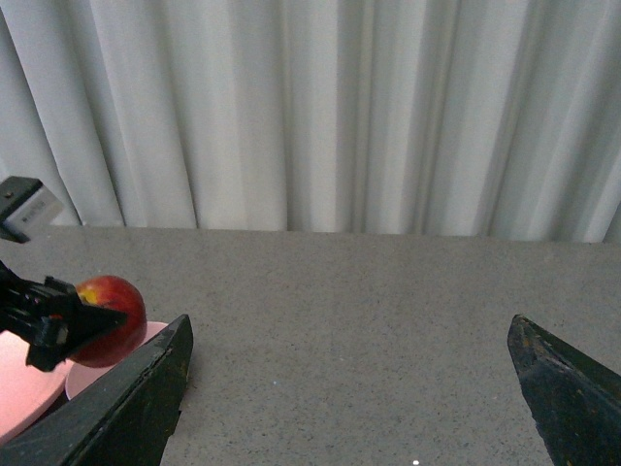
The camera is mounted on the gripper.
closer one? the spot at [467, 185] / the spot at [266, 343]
The spot at [266, 343].
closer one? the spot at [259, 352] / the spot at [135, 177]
The spot at [259, 352].
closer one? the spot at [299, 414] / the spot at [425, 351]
The spot at [299, 414].
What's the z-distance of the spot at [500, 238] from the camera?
Maybe 747 millimetres.
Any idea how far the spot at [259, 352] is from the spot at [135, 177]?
They're about 401 millimetres apart.
